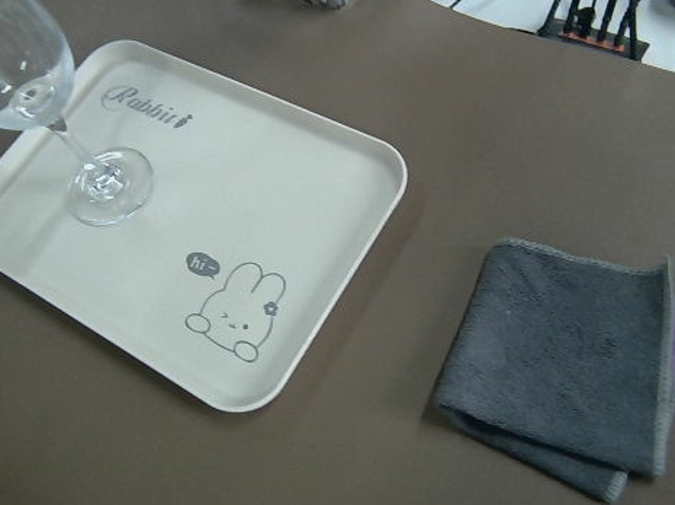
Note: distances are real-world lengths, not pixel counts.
Between the spot at pixel [235, 501] and the spot at pixel [320, 124], how far is it? 27.7 cm
Can you tell how far the spot at pixel [157, 28] is from the camera? 59.5 cm
Give the 3D distance separating the spot at pixel [277, 39] and the spot at pixel [436, 449]. 35.6 cm
Does the camera see the spot at pixel [488, 415] from a shorter distance than the spot at pixel [320, 124]? Reply YES or NO. YES
Which one is closer up, the spot at pixel [277, 39] or the spot at pixel [436, 449]? The spot at pixel [436, 449]
